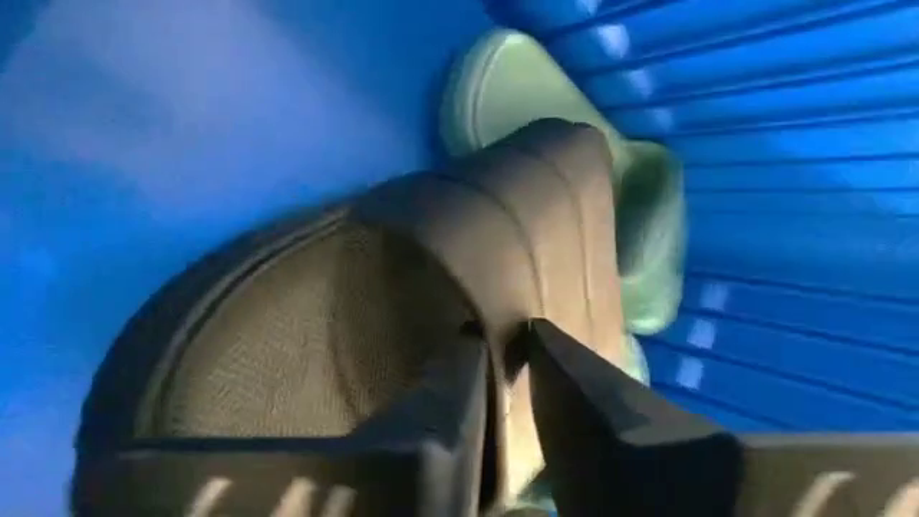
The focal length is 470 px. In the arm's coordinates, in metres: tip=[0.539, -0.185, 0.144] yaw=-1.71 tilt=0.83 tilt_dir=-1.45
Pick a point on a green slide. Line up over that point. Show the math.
Green slide: at (501, 72)
Where the gripper would land: (506, 337)
Error right in the picture ≈ 0.106 m
Error up in the picture ≈ 0.090 m
Picture right, in the arm's axes = (cos(yaw), sin(yaw)) = (cos(-1.71), sin(-1.71)) = (-0.139, -0.990)
Picture up, in the arm's axes = (-sin(yaw), cos(yaw)) = (0.990, -0.139)
Move = error right · picture right + error up · picture up = 0.106 · (-0.139, -0.990) + 0.090 · (0.990, -0.139) = (0.074, -0.117) m
New position = tip + move = (0.539, -0.185) + (0.074, -0.117) = (0.613, -0.302) m
Length of the move = √(0.074² + (-0.117)²) = 0.138 m
Already lined up (within 0.02 m)? 0.138 ≥ 0.02, so no
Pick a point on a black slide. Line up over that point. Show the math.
Black slide: at (287, 316)
Where the gripper would land: (506, 337)
Error right in the picture ≈ -0.015 m
Error up in the picture ≈ -0.008 m, ignoring height (the point only appears above the landing spot because of the viewpoint)
Picture right, in the arm's axes = (cos(yaw), sin(yaw)) = (cos(-1.71), sin(-1.71)) = (-0.139, -0.990)
Picture up, in the arm's axes = (-sin(yaw), cos(yaw)) = (0.990, -0.139)
Move = error right · picture right + error up · picture up = -0.015 · (-0.139, -0.990) + (-0.008) · (0.990, -0.139) = (-0.006, 0.016) m
New position = tip + move = (0.539, -0.185) + (-0.006, 0.016) = (0.533, -0.169) m
Length of the move = √((-0.006)² + 0.016²) = 0.017 m
Already lined up (within 0.02 m)? 0.017 < 0.02, so yes
